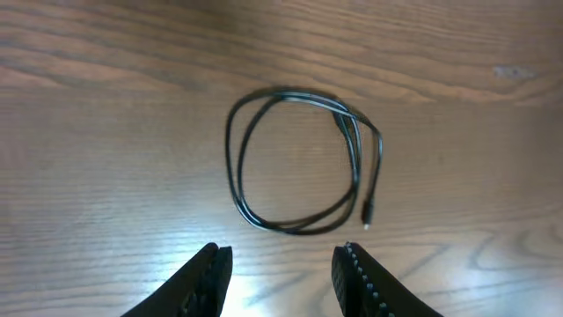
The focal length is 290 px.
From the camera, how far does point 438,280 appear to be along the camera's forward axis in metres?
0.362

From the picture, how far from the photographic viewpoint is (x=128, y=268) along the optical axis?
0.239 meters

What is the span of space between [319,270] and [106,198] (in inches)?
8.40

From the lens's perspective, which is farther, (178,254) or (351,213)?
(351,213)

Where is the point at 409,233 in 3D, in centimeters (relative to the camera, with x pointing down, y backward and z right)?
(9.0, -34.0, 15.1)

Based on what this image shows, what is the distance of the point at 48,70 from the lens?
0.213m

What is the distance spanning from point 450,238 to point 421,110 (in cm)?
17.0

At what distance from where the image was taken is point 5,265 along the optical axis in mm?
211

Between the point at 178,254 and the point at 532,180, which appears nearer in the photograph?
the point at 178,254

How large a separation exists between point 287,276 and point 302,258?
23mm

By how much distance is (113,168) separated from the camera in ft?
0.759

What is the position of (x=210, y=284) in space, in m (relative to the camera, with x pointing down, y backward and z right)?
(0.036, -0.082, -0.021)

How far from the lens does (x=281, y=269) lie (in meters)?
0.286

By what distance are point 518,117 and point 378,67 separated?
245 millimetres

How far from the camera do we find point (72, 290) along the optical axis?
0.226m

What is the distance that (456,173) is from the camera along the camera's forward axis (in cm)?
36.1

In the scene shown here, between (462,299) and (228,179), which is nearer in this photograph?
(228,179)

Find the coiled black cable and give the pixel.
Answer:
[230,163]
